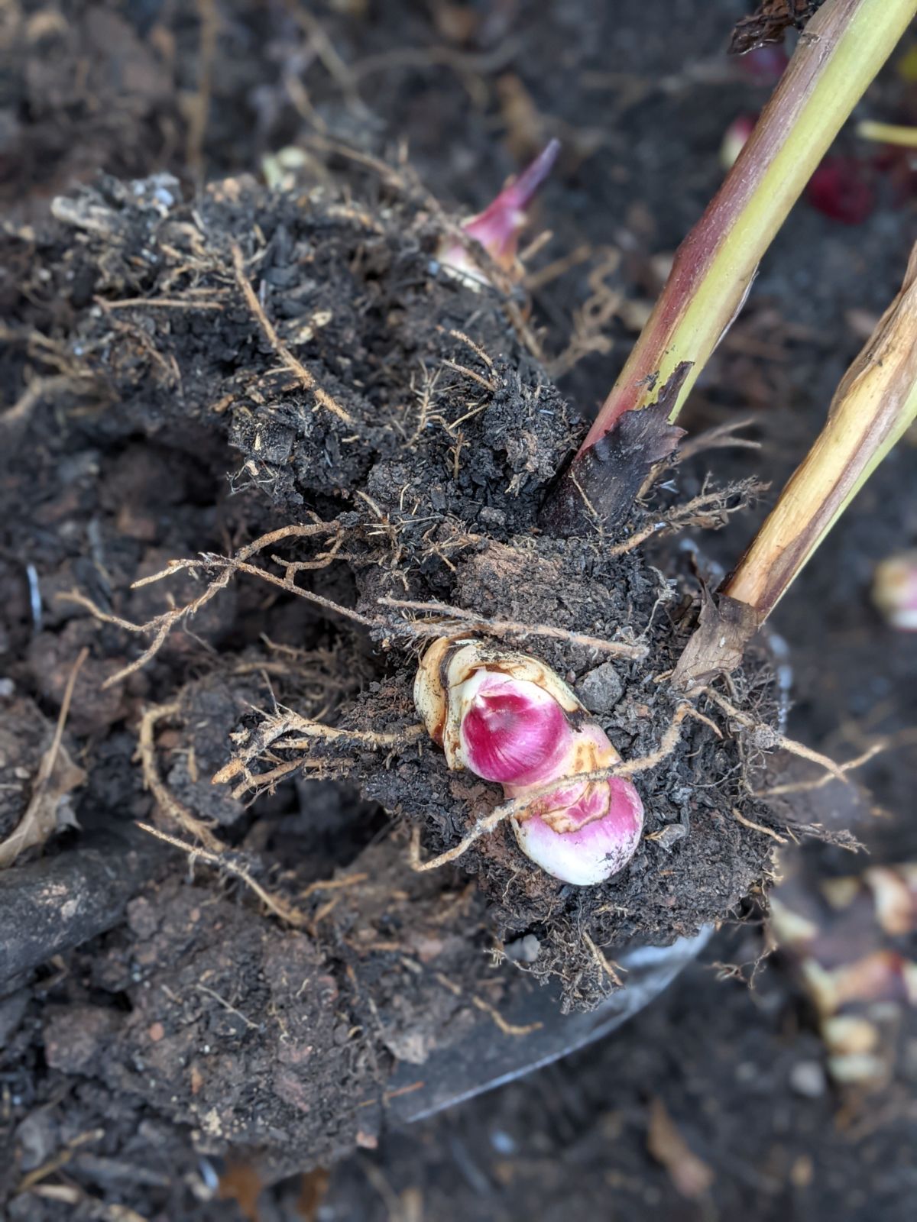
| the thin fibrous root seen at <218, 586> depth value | 23.7 centimeters |
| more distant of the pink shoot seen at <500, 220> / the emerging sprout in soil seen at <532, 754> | the pink shoot |
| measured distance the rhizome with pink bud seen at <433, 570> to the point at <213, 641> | 7.1 centimeters |
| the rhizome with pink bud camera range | 23.7 centimeters |
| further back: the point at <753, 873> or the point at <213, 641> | the point at <213, 641> |
